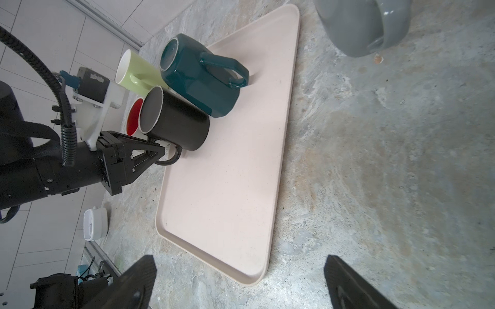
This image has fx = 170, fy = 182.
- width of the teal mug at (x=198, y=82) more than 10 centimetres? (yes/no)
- No
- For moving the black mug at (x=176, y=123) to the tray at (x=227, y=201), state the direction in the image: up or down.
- Down
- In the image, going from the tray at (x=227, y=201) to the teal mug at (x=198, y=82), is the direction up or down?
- Up
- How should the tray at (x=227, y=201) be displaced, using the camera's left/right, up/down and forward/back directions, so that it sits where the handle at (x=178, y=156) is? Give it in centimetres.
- Left by 10.4 centimetres / up by 7.1 centimetres / forward by 6.5 centimetres
